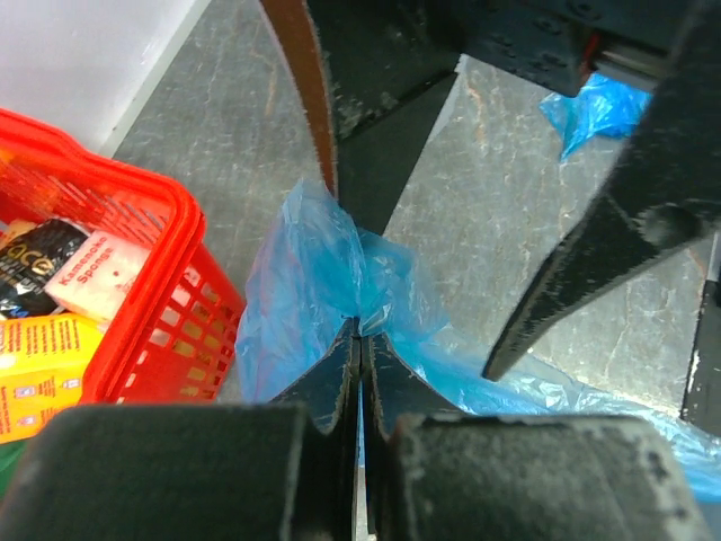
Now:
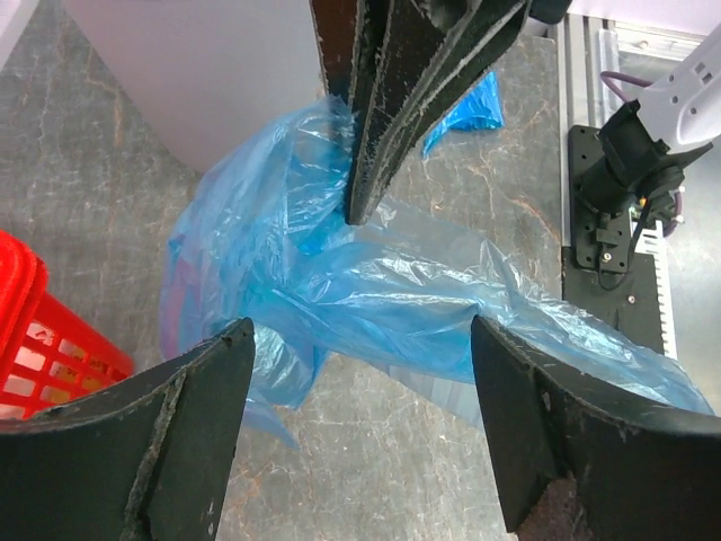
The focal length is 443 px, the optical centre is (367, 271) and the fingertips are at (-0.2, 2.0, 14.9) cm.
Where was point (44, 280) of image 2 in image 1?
[203, 229]
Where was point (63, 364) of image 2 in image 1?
[201, 304]
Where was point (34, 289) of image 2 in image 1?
[194, 236]
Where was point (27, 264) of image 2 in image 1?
[193, 214]
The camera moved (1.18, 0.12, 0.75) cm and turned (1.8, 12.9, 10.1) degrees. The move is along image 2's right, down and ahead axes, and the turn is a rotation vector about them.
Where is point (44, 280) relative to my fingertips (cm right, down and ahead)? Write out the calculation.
Match in image 1: (203, 229)
Lens distortion: small, but the shift is too small to rely on once the turn is undone
Depth ≈ 23.5 cm
Right of the camera ≈ -17.4 cm
Down from the camera ≈ 0.4 cm
From the fingertips = (right, down, depth) − fingertips = (-17.4, 0.4, 23.5) − (-0.2, 2.0, 14.9) = (-17.2, -1.6, 8.6) cm
Would closing now pinch that exact spot? no
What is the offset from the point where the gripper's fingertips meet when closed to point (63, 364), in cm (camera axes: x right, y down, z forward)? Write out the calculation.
Match in image 1: (201, 304)
Lens distortion: small, but the shift is too small to rely on once the turn is undone
Depth ≈ 29.2 cm
Right of the camera ≈ -20.3 cm
Down from the camera ≈ 6.2 cm
From the fingertips = (right, down, depth) − fingertips = (-20.3, 6.2, 29.2) − (-0.2, 2.0, 14.9) = (-20.1, 4.2, 14.3) cm
Would closing now pinch that exact spot? no
